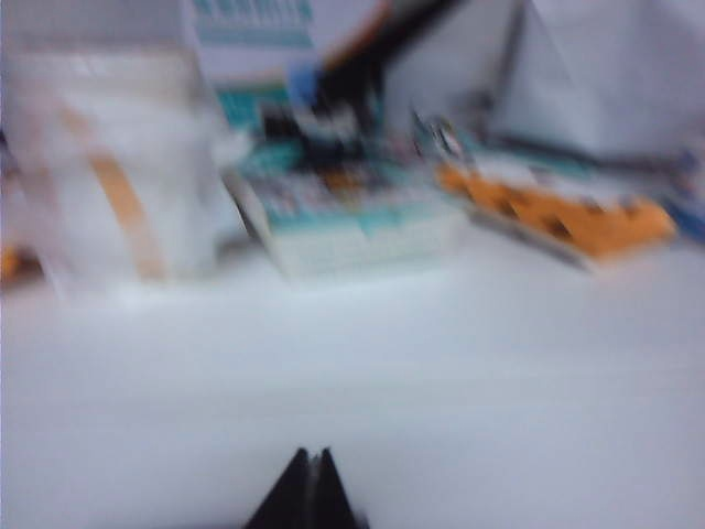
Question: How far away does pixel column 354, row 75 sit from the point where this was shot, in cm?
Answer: 46.1

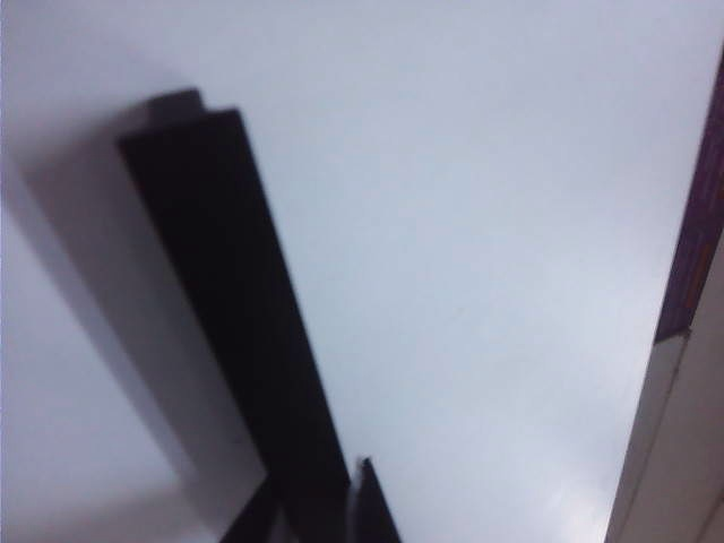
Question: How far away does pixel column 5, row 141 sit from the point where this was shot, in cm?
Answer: 7.4

